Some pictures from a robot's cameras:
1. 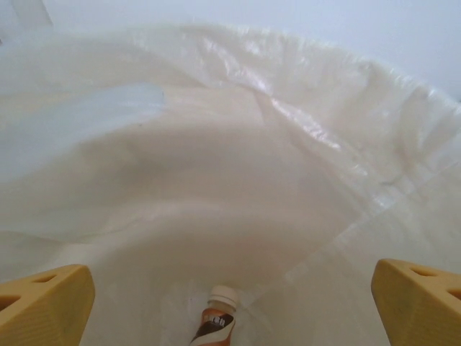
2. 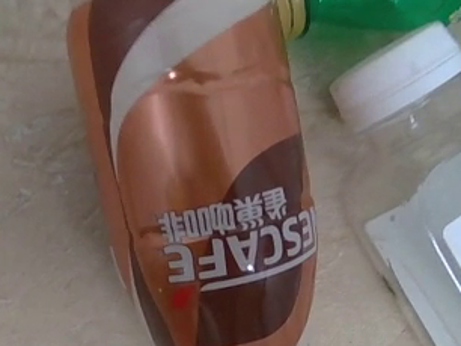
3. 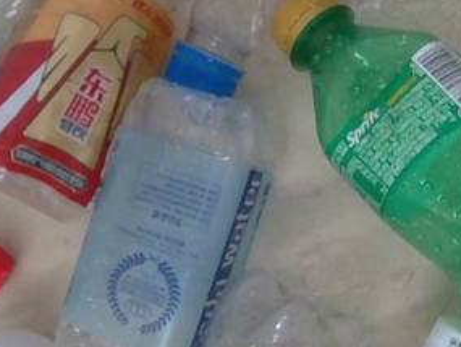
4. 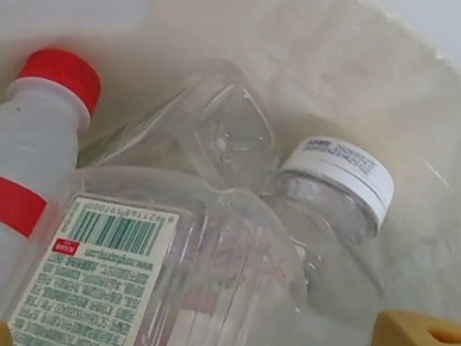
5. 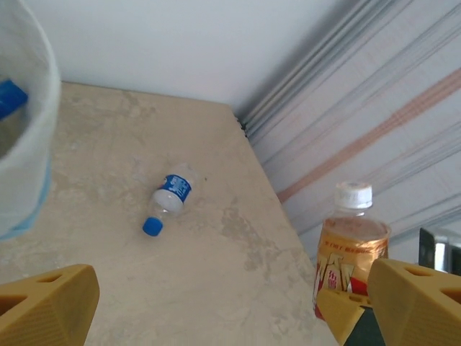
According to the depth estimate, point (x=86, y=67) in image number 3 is 25 cm from the camera.
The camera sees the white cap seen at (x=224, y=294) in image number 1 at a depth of 31 cm.
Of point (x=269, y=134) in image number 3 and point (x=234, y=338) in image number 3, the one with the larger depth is point (x=269, y=134) in image number 3.
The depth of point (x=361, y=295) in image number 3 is 26 cm.
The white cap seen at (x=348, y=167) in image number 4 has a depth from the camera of 18 cm.
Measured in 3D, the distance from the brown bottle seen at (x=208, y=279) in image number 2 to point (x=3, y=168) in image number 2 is 8 cm.
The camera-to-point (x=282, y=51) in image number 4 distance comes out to 19 cm.
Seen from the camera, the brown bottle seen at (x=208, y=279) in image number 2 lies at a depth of 14 cm.
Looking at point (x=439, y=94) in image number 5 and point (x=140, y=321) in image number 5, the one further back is point (x=439, y=94) in image number 5.
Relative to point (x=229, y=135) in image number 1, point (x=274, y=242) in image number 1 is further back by 7 cm.
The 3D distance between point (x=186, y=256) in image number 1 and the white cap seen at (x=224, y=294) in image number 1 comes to 7 cm.
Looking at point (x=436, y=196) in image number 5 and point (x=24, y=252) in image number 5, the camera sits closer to point (x=24, y=252) in image number 5.
